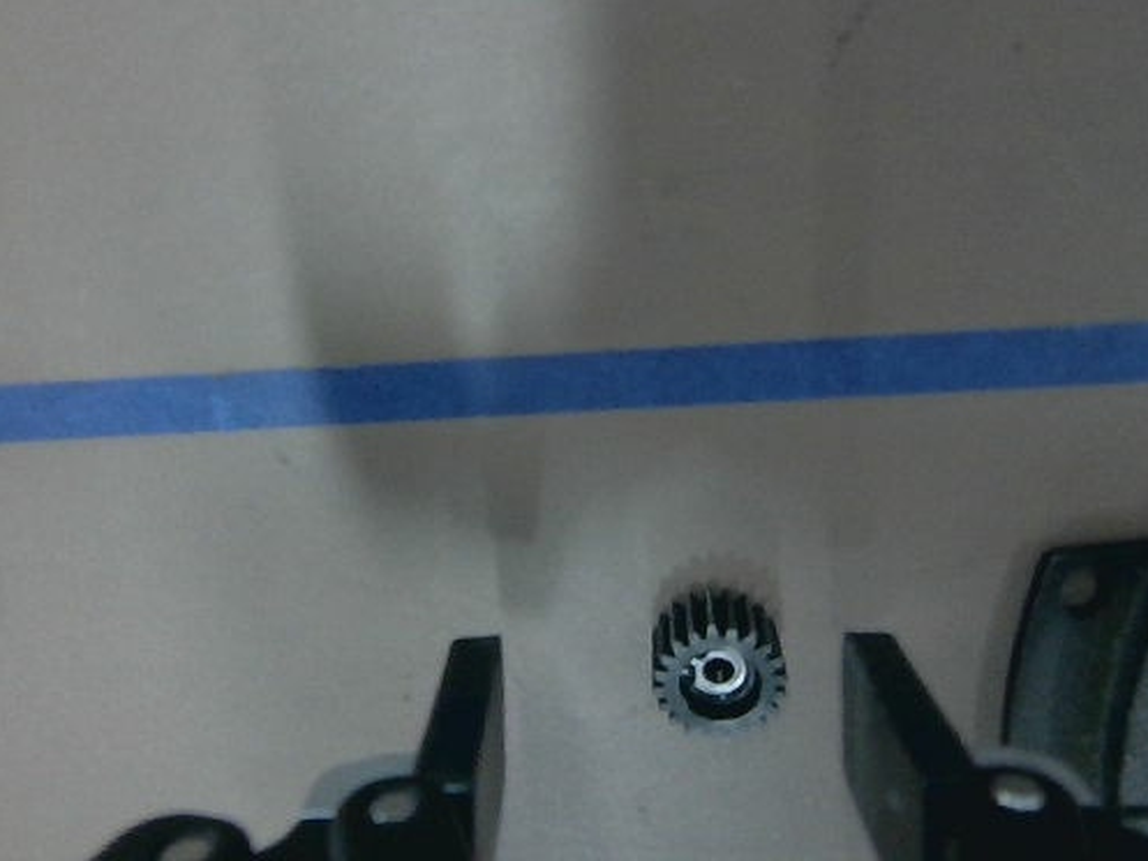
Q1. I'm about to grab the small dark toothed bearing gear at pixel (x=717, y=652). How wide is it (metres)? No need to be exact. Digits only.
A1. 0.02

